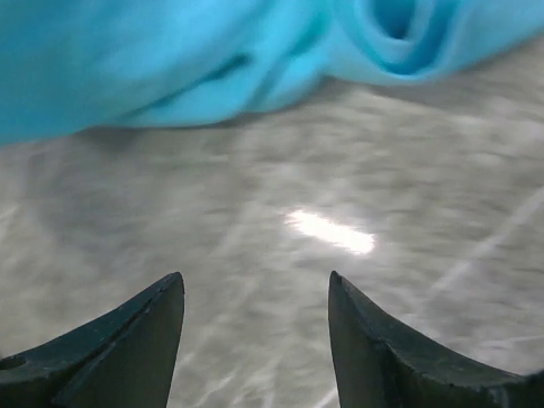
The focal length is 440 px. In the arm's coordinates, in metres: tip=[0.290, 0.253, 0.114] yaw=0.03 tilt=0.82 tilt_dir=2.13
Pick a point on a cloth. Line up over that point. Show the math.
Cloth: at (19, 52)
Spot straight below the gripper: (350, 233)
Error right in the image ≈ -0.134 m
Error up in the image ≈ 0.089 m
Image right, in the arm's axes = (cos(yaw), sin(yaw)) = (cos(0.03), sin(0.03)) = (1.000, 0.030)
Image up, in the arm's axes = (-sin(yaw), cos(yaw)) = (-0.030, 1.000)
Move = error right * image right + error up * image up = -0.134 * (1.000, 0.030) + 0.089 * (-0.030, 1.000) = (-0.137, 0.085) m
Goal = tip + move = (0.290, 0.253) + (-0.137, 0.085) = (0.153, 0.338) m
Length of the move = sqrt((-0.137)^2 + 0.085^2) = 0.161 m
Already lined up (within 0.02 m)? 0.161 >= 0.02, so no
